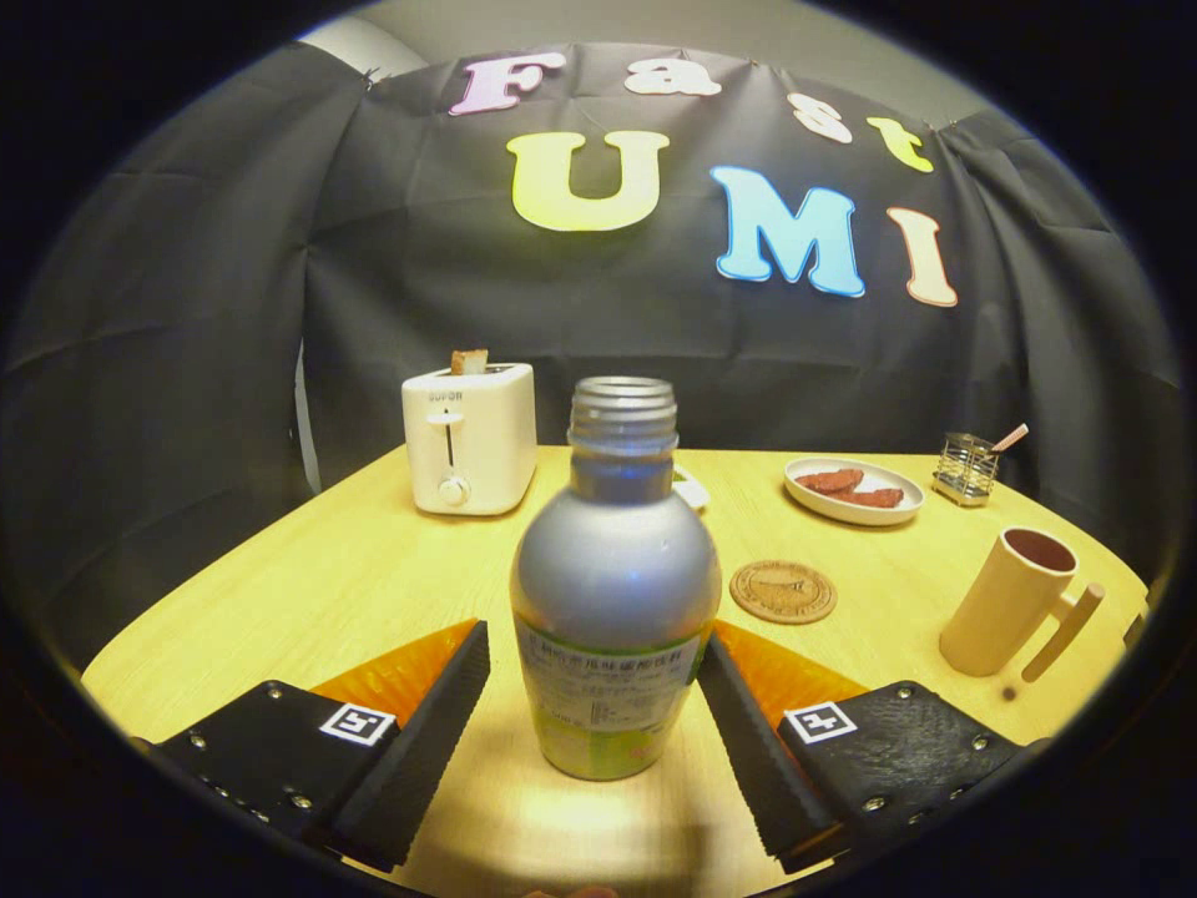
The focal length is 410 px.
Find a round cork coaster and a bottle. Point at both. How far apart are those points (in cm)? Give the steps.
Round cork coaster: pixel (783, 590), depth ≈ 27.4 cm
Bottle: pixel (616, 588), depth ≈ 9.2 cm
Offset in the image plane ≈ 15.9 cm
Depth offset = 27.4 - 9.2 = 18.2 cm
Distance = √(offset in the image plane² + depth offset²) = √(15.9² + 18.2²) = 24.2 cm
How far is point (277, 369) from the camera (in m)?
0.594
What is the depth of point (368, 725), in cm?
6.3
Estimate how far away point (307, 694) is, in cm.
6.8
